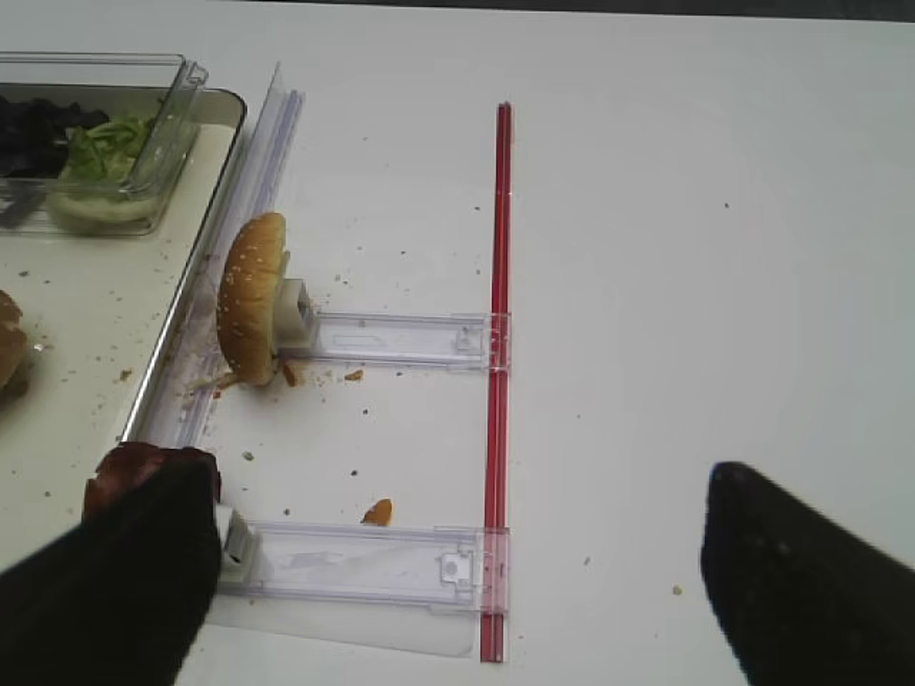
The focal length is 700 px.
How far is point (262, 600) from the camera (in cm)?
32.3
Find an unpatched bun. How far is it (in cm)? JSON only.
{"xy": [255, 263], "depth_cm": 34.3}
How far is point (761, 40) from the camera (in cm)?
60.3
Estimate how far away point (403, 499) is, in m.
0.353
